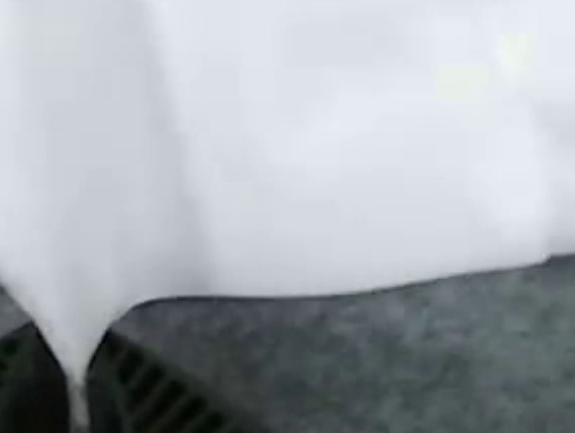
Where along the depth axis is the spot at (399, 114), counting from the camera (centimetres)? 12.7 centimetres from the camera.
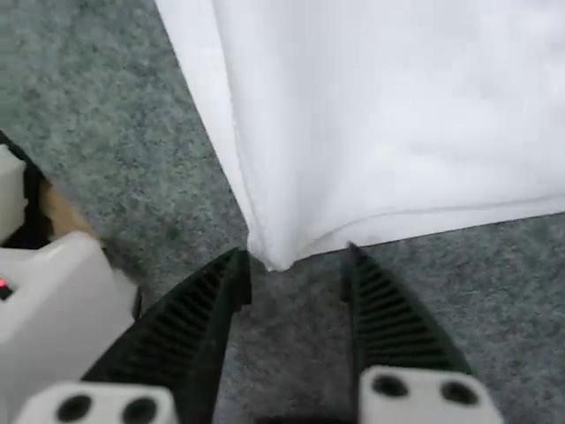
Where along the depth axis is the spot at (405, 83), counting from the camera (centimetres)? 10.9 centimetres from the camera.
